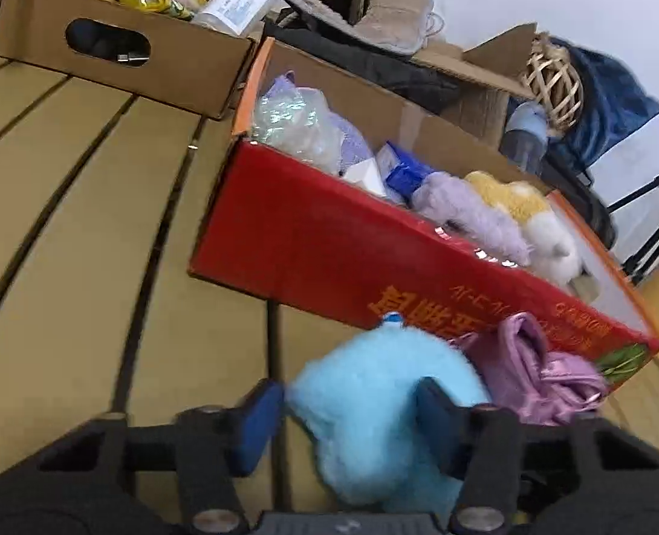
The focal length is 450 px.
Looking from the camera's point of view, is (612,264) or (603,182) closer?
(612,264)

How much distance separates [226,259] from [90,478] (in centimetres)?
13.7

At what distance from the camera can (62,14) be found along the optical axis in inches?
9.93

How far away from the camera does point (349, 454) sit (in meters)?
0.139

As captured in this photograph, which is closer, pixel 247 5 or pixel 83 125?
pixel 83 125

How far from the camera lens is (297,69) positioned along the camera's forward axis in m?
0.351

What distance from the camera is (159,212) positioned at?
22.4 centimetres

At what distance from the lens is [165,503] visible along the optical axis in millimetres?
117

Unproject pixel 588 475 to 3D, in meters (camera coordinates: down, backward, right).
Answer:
(0.036, -0.062, 0.044)

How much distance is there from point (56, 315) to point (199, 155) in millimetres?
165

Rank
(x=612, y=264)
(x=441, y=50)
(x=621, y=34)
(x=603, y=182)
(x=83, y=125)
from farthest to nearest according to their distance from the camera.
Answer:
(x=603, y=182)
(x=621, y=34)
(x=441, y=50)
(x=612, y=264)
(x=83, y=125)

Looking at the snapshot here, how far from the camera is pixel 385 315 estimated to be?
0.219 meters

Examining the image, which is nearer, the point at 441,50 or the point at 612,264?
the point at 612,264

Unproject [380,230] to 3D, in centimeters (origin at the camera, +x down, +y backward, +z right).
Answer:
(-1.5, -18.6, 2.1)

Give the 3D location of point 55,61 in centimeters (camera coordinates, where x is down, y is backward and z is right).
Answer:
(-16.0, -27.7, -21.5)

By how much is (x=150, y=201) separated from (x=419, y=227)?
14.1cm

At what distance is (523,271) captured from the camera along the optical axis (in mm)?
209

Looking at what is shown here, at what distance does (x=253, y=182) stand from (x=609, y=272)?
1.063 feet

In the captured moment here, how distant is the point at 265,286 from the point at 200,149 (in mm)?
139

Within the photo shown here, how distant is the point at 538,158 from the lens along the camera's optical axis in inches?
23.68

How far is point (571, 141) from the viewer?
0.822 meters

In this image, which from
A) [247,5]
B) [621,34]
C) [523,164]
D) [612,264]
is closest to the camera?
[247,5]

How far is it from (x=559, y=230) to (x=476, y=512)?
1.191ft
